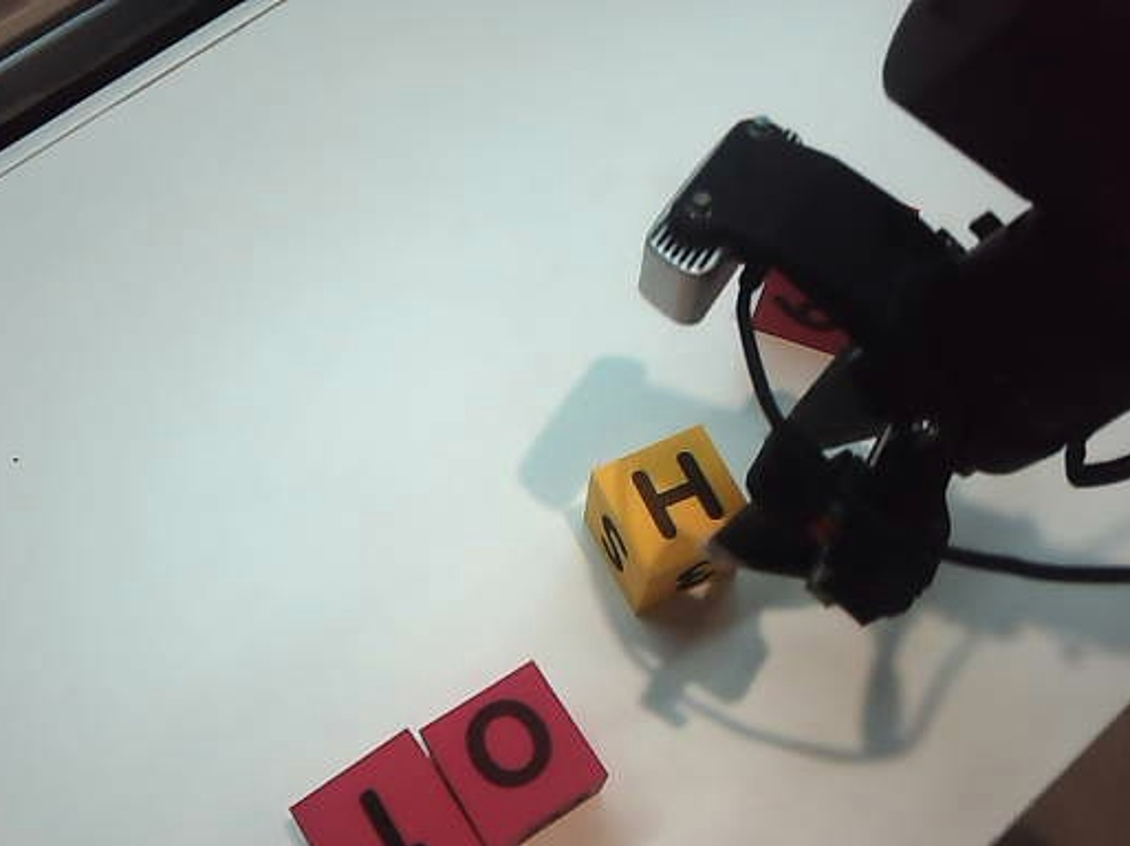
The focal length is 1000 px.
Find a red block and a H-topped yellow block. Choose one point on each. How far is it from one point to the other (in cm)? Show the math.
Red block: pixel (516, 761), depth ≈ 36.5 cm
H-topped yellow block: pixel (657, 501), depth ≈ 39.6 cm
Offset across the image ≈ 11.2 cm
Depth offset = 39.6 − 36.5 = 3.1 cm
Distance = √(offset across the image² + depth offset²) = √(11.2² + 3.1²) = 11.6 cm
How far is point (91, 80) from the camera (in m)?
0.58
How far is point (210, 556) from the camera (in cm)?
45.8
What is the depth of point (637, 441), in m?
0.47
